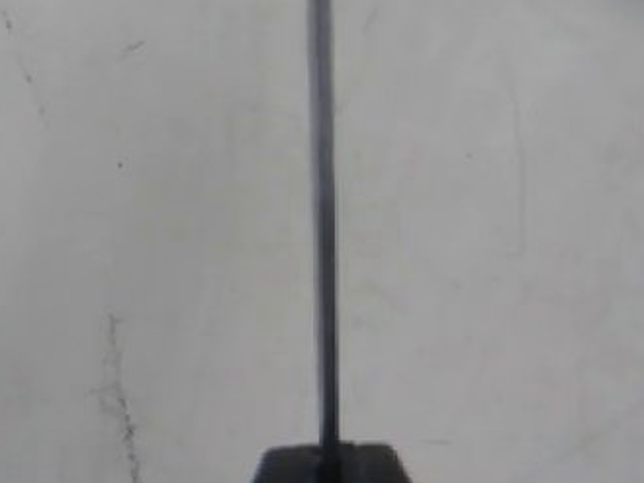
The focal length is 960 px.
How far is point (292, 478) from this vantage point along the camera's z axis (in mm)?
104

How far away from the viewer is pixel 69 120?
0.212 m

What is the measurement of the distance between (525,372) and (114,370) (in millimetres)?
96

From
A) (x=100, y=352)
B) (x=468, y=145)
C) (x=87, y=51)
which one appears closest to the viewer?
(x=468, y=145)

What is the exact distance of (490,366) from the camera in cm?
19.6

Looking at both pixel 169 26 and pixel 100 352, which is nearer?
pixel 169 26

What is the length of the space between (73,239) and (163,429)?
0.049m

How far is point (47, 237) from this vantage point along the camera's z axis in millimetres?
223

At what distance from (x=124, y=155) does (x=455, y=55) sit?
75mm

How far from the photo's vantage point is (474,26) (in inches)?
7.06

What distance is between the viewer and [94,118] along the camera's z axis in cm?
21.0

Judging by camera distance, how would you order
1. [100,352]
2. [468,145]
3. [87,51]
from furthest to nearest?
1. [100,352]
2. [87,51]
3. [468,145]

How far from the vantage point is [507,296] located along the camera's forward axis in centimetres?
19.1

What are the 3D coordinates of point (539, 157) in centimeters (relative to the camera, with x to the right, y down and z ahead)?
(4.1, -1.6, 18.2)

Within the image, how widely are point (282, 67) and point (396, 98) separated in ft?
0.079

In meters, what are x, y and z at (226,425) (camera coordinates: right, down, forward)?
(-0.022, 0.042, 0.220)

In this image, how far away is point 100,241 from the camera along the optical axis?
0.716 ft

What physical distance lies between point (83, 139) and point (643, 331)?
124mm

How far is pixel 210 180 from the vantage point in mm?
205

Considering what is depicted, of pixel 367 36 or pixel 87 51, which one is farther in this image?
pixel 87 51

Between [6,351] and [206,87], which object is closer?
[206,87]

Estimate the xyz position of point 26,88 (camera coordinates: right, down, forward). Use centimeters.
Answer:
(-6.5, -3.4, 21.4)

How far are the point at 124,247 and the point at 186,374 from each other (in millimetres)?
32
